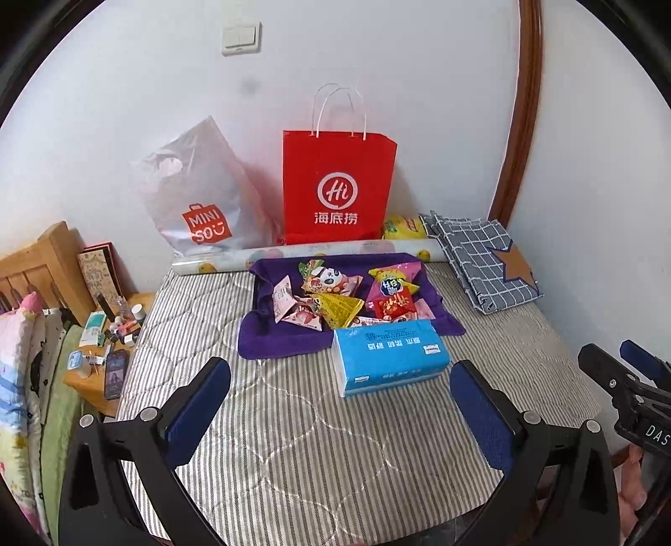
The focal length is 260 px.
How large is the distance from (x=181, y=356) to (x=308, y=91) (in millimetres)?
595

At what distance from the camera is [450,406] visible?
0.33 metres

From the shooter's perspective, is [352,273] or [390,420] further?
[352,273]

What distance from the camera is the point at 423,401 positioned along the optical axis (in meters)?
0.34

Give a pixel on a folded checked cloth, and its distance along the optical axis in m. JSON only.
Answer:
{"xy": [486, 262], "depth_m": 0.580}

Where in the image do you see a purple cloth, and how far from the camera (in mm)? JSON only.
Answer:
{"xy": [268, 336], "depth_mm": 364}

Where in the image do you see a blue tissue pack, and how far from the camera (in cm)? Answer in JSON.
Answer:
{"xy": [387, 355], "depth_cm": 33.1}

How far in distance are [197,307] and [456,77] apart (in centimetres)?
83.0

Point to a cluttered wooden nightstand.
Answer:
[109, 336]

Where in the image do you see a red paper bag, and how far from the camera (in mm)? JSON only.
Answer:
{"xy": [337, 185], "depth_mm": 507}

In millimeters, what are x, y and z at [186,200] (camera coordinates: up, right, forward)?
(166, -297, 417)

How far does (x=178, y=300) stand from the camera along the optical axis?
0.45 m

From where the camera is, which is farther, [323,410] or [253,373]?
[253,373]

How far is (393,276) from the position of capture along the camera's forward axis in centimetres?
45.3

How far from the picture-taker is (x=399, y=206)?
70.1 cm

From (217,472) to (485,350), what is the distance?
0.47 metres

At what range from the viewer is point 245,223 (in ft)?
1.62

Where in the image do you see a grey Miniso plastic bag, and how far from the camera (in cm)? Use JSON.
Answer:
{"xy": [201, 201], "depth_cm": 42.8}

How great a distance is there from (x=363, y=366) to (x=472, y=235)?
51.8cm

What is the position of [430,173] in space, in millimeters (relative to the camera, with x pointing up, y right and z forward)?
(316, 252, 649)

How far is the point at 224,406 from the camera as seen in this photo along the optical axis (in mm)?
306

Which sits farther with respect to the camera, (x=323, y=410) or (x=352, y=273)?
(x=352, y=273)

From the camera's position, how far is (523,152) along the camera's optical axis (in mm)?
575
